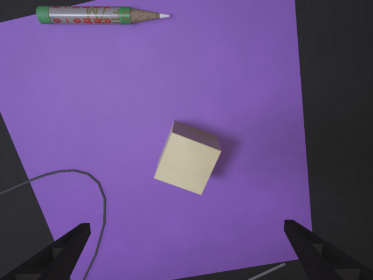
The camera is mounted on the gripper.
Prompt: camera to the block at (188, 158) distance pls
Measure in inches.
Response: 11.3 in

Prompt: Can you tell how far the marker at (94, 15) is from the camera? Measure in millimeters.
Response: 281 mm

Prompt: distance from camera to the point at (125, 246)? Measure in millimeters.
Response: 390 mm

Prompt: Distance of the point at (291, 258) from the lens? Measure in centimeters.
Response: 39.5 cm

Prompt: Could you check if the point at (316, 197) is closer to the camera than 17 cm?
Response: no

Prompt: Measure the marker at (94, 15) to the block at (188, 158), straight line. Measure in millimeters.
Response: 181 mm

